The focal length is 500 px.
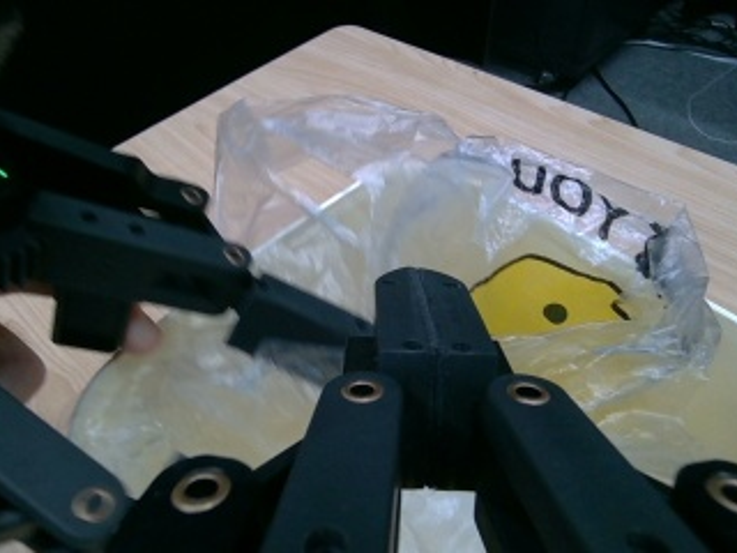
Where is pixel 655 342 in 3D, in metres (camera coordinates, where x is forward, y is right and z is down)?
(0.152, 0.088, 0.020)

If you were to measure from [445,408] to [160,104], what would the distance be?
0.97 metres

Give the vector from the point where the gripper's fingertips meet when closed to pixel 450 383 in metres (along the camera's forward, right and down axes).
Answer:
(-0.035, 0.003, 0.010)

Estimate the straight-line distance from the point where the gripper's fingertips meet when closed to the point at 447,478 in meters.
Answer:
0.04

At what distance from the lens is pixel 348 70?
527mm

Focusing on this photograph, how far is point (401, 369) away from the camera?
7.8 cm

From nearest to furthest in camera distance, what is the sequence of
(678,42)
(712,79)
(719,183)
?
(719,183) < (712,79) < (678,42)

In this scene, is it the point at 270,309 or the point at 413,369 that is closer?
the point at 413,369

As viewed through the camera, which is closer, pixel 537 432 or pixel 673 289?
pixel 537 432

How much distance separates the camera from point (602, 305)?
0.16m

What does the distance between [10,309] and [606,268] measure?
38.5 centimetres

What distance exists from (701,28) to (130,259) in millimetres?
2156

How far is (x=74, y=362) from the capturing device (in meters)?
0.32

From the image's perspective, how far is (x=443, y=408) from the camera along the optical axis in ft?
0.26

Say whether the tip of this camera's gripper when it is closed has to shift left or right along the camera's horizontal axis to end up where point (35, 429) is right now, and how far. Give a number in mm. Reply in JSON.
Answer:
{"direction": "left", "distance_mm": 52}

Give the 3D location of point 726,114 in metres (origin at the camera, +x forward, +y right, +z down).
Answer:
(1.411, 1.023, -0.465)

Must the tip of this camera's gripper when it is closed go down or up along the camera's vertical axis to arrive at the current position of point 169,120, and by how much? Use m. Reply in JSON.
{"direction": "up", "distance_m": 0.162}

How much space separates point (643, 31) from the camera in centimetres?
172.0

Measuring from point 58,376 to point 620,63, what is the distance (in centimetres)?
182.3

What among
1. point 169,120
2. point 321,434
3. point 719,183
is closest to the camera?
point 321,434

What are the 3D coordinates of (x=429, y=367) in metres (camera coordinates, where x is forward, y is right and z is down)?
(0.077, 0.009, 0.014)

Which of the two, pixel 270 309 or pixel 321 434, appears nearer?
pixel 321 434

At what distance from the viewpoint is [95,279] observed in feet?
0.30

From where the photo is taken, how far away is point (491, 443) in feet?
0.23

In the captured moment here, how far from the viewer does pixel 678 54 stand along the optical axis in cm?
161.8

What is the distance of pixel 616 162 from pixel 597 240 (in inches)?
11.09

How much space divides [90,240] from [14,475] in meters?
0.04
